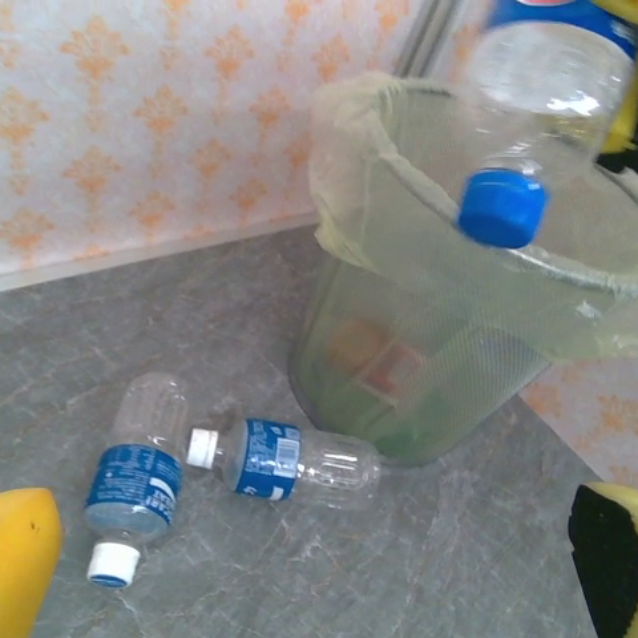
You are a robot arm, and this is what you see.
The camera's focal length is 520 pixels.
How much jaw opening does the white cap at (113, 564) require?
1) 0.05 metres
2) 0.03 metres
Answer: 2
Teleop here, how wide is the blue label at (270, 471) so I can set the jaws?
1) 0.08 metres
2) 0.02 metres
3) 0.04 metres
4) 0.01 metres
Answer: 3
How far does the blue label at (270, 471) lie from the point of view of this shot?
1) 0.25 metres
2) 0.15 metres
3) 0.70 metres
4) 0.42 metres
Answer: 4
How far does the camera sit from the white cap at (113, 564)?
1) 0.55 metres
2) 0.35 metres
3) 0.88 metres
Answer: 2
